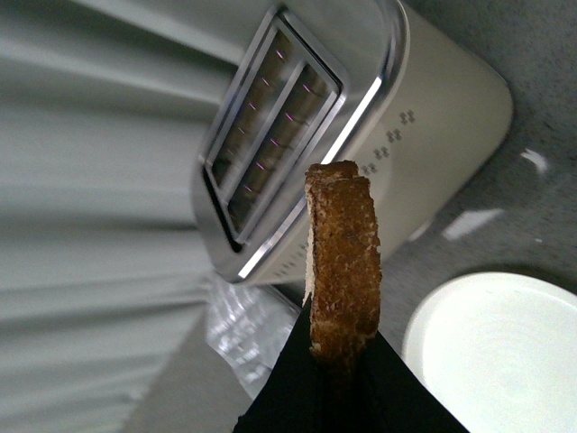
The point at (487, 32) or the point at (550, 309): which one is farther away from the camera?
The point at (487, 32).
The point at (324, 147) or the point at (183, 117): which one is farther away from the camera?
The point at (183, 117).
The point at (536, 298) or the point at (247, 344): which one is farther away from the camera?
The point at (247, 344).
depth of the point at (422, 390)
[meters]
Estimated at 0.065 m.
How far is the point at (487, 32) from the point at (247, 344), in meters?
Approximately 0.498 m.
